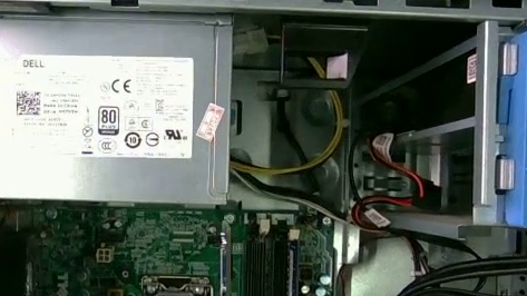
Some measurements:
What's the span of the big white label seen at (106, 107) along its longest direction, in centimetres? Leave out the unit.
7.4
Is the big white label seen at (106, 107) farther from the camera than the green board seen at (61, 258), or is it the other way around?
green board
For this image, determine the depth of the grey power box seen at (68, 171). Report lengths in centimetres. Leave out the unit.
18.7
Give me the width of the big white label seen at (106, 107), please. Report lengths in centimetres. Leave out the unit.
4.2
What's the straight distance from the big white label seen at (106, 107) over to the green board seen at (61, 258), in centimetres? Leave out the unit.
17.8
